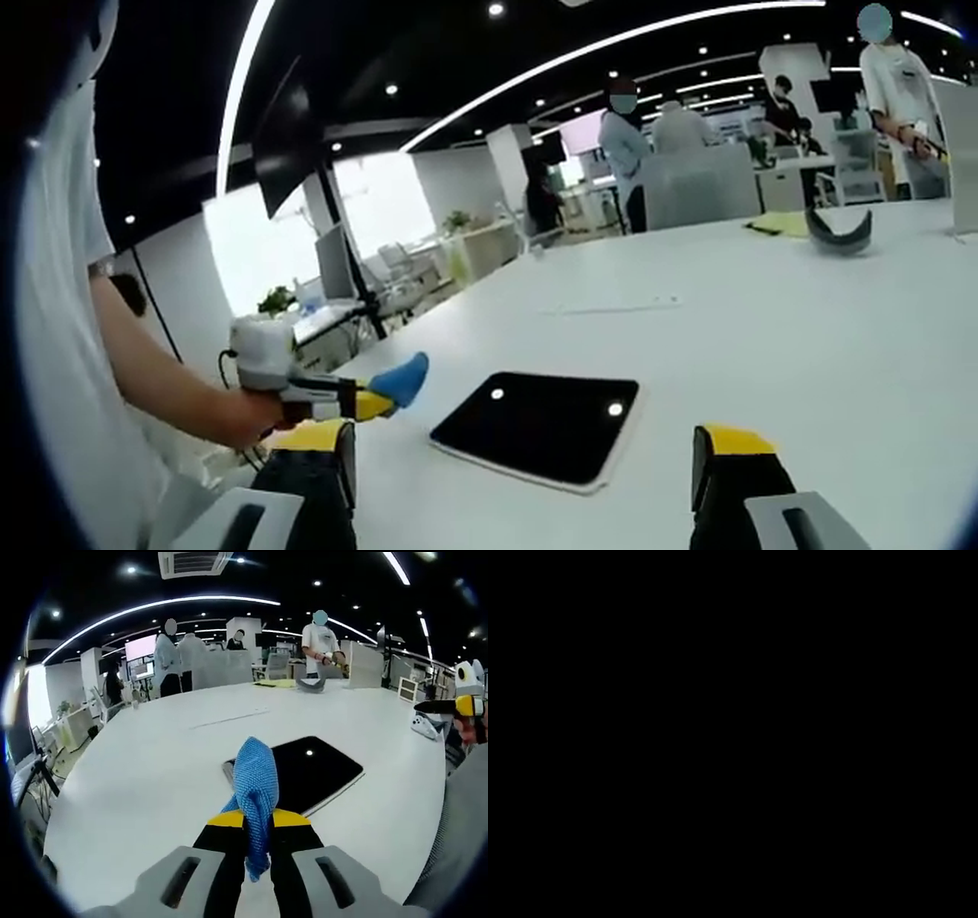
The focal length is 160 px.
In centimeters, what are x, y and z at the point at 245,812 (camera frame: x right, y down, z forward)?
(-0.5, 4.8, 9.6)

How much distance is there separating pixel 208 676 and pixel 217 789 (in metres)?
1.010

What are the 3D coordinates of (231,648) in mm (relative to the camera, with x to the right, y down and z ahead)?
(-589, -2444, 3861)

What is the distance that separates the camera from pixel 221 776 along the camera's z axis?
269 mm

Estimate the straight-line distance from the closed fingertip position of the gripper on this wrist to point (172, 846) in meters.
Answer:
0.132

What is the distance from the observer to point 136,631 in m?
3.307

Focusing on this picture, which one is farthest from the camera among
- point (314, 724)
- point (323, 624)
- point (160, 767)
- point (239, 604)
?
point (239, 604)

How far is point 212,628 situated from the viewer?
5.286 metres

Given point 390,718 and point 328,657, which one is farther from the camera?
point 328,657

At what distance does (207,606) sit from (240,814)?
567.2 cm

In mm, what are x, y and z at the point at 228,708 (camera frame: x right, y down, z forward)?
(-93, -111, 591)

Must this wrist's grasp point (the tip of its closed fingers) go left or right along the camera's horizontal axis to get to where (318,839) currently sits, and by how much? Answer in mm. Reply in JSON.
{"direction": "right", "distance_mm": 36}

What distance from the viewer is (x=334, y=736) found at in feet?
1.240

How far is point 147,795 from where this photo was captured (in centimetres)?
22.1

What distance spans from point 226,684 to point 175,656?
1.196 metres

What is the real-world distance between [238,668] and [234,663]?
0.168 feet

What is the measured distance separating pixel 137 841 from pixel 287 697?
0.720m

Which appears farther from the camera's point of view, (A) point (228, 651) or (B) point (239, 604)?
(B) point (239, 604)

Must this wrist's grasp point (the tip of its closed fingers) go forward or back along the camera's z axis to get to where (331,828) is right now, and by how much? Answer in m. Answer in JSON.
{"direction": "forward", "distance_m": 0.042}

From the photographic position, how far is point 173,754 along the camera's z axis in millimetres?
329

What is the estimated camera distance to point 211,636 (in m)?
5.476

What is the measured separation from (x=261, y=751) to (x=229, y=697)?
642mm

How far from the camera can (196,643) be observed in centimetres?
177.8

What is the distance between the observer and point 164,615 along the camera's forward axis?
10.950 ft

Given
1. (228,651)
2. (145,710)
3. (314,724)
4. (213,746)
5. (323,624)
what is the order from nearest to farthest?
(213,746)
(314,724)
(145,710)
(228,651)
(323,624)

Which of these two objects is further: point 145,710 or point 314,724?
point 145,710

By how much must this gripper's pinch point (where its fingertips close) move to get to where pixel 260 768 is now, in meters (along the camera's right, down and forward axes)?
(0.008, -0.027, 0.000)
